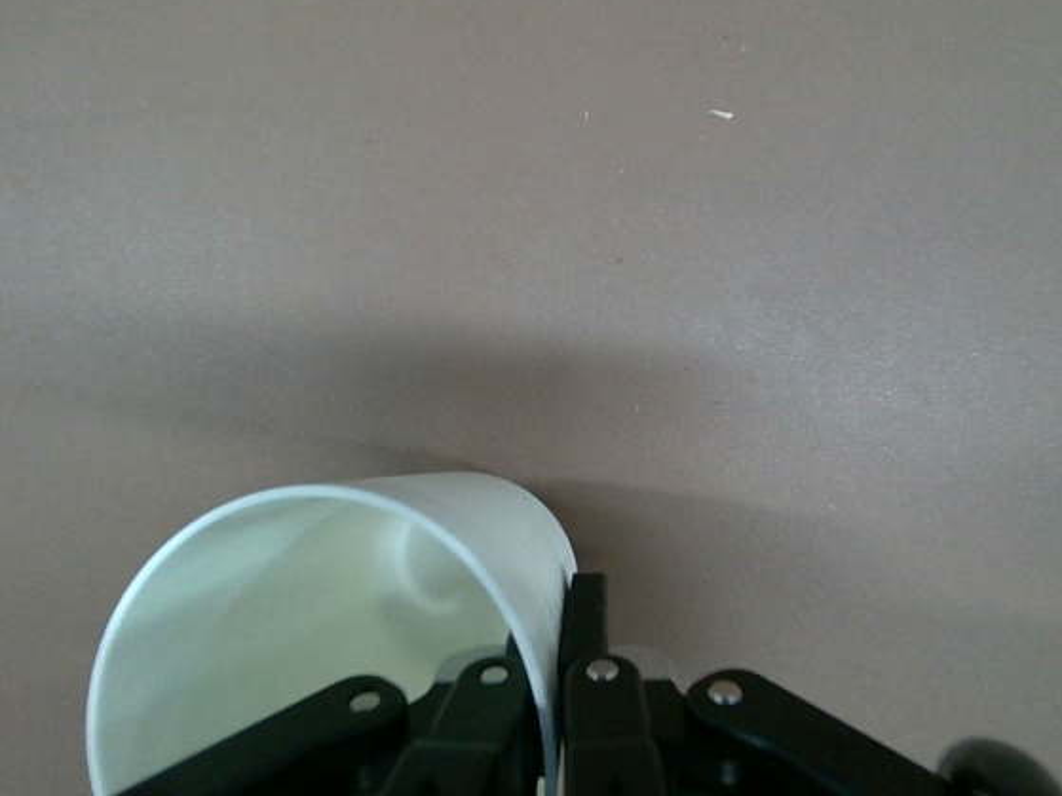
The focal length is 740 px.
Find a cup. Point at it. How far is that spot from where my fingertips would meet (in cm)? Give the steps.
Where the fingertips would meet: at (564, 611), depth ~ 16.4 cm
Cup: at (297, 587), depth ~ 17.4 cm
Forward = object depth - fingertip depth = 17.4 - 16.4 = 1.0 cm
Right of the fingertips ~ -6.4 cm
Down from the fingertips ~ -0.1 cm
Distance = sqrt(forward**2 + right**2 + down**2) = sqrt(1.0**2 + (-6.4)**2 + (-0.1)**2) = 6.5 cm
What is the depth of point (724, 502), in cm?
20.6
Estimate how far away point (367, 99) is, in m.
0.217
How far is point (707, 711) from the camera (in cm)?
10.5
